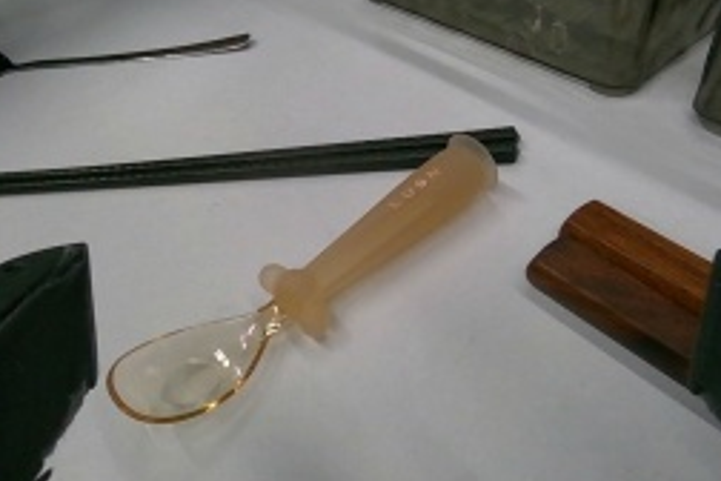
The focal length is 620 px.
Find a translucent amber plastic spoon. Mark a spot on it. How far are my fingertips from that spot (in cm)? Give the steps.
Where the fingertips would meet: at (377, 253), depth ≈ 11.2 cm
Translucent amber plastic spoon: at (187, 367), depth ≈ 17.4 cm
Forward = object depth - fingertip depth = 17.4 - 11.2 = 6.2 cm
Right of the fingertips ≈ -4.8 cm
Down from the fingertips ≈ 3.6 cm
Distance = √(forward² + right² + down²) = √(6.2² + (-4.8)² + 3.6²) = 8.6 cm
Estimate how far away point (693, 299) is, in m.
0.149
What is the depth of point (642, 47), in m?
0.211
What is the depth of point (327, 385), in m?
0.163
